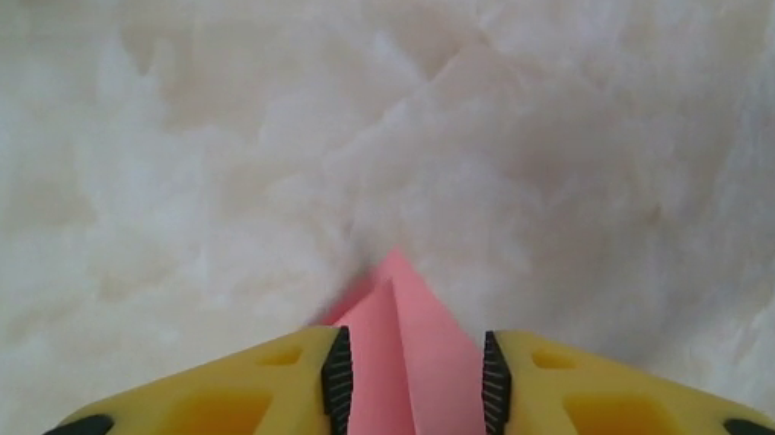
Input: Is the paper located at column 401, row 332 less than 20 centimetres away from the gripper tips or not? (yes/no)
Output: Yes.
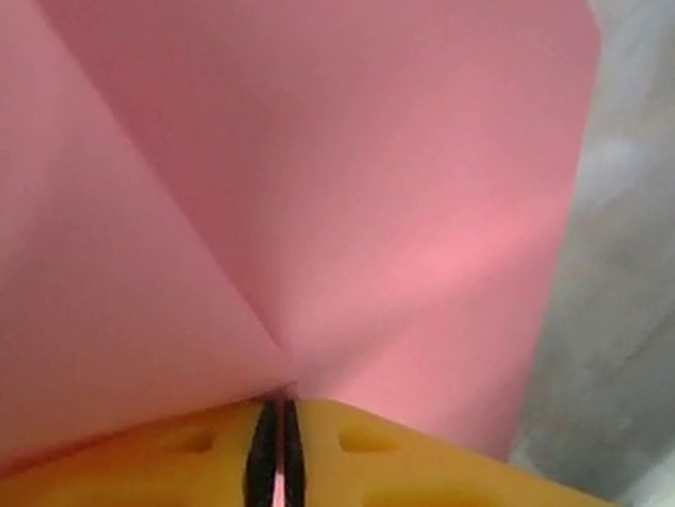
Input: Is the paper located at column 95, row 3 less than 3 centimetres away from the gripper tips or not? (yes/no)
Output: No.
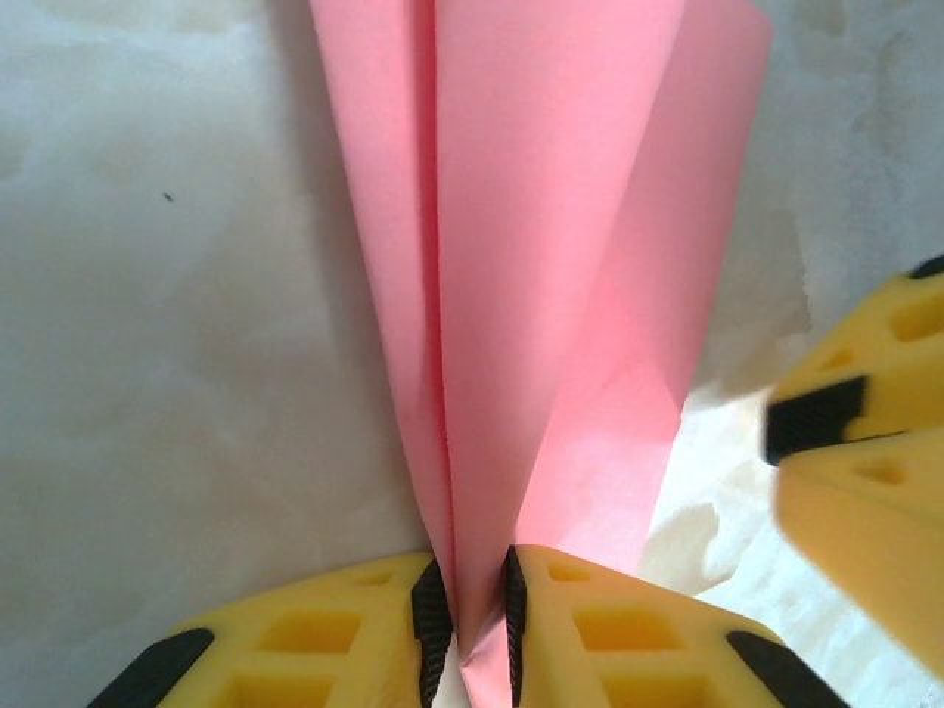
Input: Is the folded layers located at column 546, row 266 less than 2 centimetres away from the gripper tips or not? (yes/no)
Output: No.
